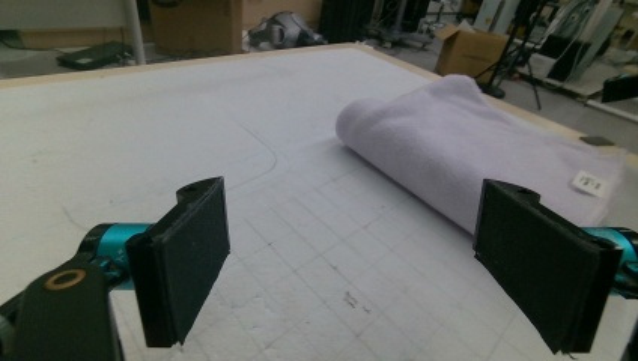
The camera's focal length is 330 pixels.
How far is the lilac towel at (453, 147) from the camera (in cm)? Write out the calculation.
Actual size: about 18.4 cm
Opposite edges: (356, 101), (600, 218)
Apparent size = sqrt((600 - 356)^2 + (218 - 101)^2) = 271 px
Depth = focal length * actual size / apparent size = 330 * 18.4 / 271 = 22.4 cm
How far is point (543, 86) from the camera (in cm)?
281.2
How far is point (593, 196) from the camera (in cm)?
21.9
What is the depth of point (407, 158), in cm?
23.9
